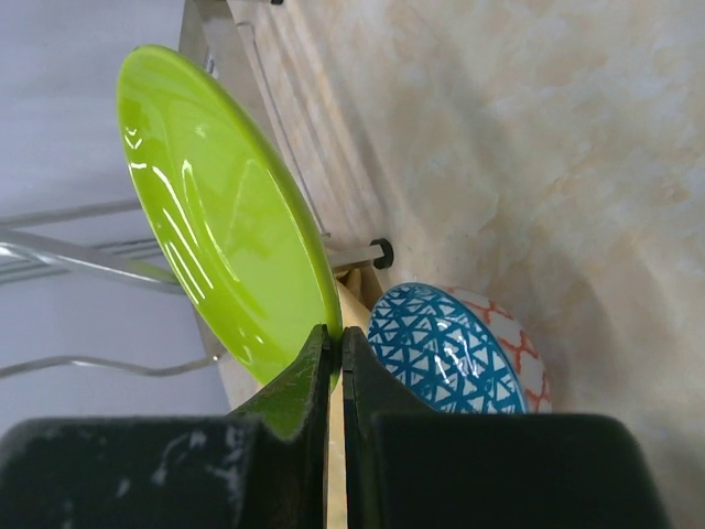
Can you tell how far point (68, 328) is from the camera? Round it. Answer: 90 cm
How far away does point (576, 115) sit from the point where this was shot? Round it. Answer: 19 cm
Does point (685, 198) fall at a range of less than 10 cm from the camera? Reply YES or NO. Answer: NO
